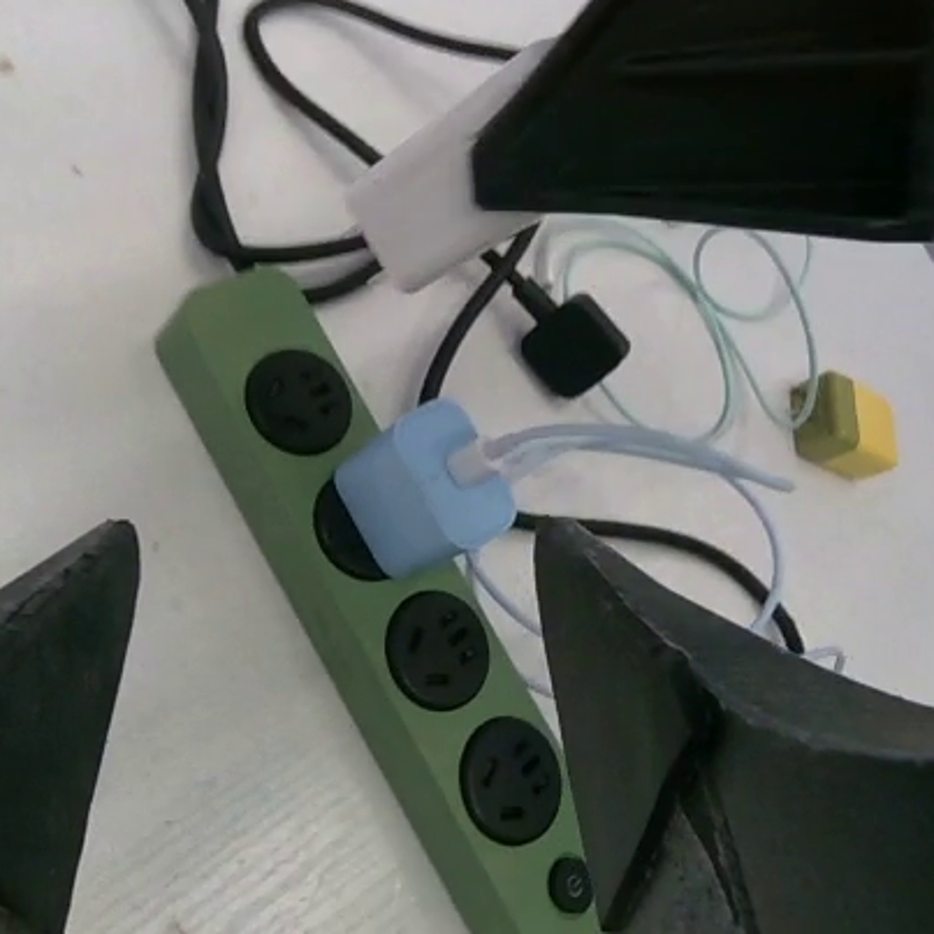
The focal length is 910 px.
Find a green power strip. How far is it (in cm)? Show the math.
Location: (515, 874)
Edges: (319, 652), (460, 575)
Size in the image = √((460 − 319)² + (652 − 575)²) = 161 px
Real size ≈ 5.1 cm
Distance = focal length × real size ÷ size in the image = 910 × 5.1 ÷ 161 = 28.8 cm
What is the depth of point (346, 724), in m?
0.287
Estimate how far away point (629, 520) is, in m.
0.378
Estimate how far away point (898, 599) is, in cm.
44.3
